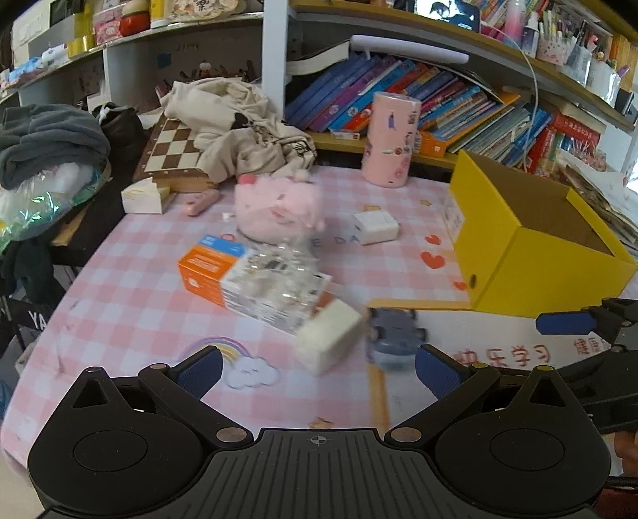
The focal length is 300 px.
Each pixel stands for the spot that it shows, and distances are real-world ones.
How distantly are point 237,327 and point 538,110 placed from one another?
80.5 cm

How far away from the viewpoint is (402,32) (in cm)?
45.4

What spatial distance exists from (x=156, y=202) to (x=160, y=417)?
0.41m

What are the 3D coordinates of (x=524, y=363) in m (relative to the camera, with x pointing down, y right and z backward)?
(0.095, 0.220, -0.256)

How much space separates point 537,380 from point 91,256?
47.8 cm

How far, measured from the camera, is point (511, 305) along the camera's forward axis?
0.29 m

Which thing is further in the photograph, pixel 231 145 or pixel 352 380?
pixel 231 145

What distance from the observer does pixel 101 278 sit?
0.30 meters

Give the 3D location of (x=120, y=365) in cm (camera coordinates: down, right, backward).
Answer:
(8.4, -18.6, -22.3)

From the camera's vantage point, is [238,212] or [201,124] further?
[201,124]

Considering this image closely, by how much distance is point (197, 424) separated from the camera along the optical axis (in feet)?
0.20

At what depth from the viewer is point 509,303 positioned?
291 millimetres

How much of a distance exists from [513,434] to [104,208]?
51.9 centimetres

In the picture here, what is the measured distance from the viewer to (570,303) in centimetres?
27.6

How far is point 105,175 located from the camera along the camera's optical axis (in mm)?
394

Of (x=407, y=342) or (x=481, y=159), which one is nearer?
(x=407, y=342)

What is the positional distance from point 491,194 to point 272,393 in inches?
11.84

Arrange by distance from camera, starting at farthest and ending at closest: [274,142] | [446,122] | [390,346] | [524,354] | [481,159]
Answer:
1. [446,122]
2. [274,142]
3. [481,159]
4. [524,354]
5. [390,346]

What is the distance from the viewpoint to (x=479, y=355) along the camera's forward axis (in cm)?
26.4

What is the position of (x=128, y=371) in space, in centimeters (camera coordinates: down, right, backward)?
(8.7, -17.5, -22.0)

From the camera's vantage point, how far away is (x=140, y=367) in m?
0.23

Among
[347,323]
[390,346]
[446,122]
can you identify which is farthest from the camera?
[446,122]

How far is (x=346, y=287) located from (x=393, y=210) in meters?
0.19
